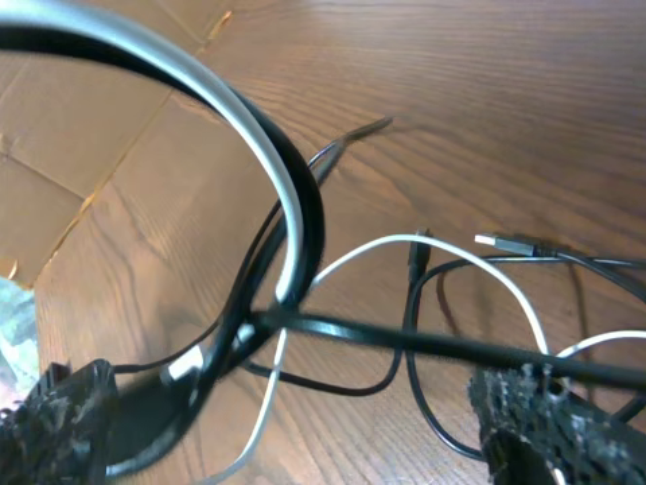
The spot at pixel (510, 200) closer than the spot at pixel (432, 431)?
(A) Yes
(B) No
(B)
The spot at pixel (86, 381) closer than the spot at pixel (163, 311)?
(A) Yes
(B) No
(A)
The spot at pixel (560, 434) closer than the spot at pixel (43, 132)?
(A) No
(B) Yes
(B)
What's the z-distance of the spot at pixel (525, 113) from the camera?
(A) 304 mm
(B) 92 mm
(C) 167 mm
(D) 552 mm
(A)
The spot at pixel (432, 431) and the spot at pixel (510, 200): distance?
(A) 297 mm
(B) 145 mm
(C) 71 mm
(B)
